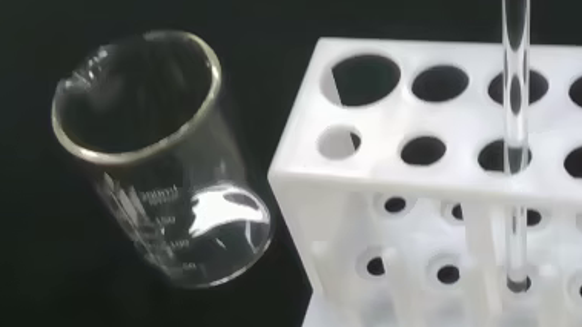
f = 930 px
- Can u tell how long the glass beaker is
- 11.1cm
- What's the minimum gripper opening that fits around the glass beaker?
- 5.6cm
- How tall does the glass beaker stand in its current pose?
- 9.8cm
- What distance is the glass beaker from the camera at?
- 40.1cm
